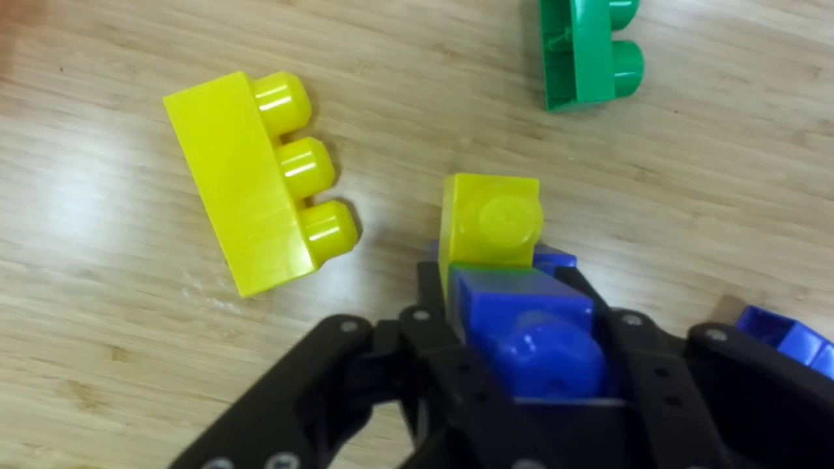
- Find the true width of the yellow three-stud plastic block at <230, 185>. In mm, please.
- 60mm.
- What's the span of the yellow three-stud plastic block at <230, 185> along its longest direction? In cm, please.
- 9cm.
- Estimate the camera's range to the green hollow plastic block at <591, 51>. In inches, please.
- 8in.
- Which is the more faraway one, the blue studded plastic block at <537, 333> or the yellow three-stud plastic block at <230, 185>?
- The yellow three-stud plastic block.
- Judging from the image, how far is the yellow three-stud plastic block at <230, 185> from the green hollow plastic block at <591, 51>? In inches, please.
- 7in.
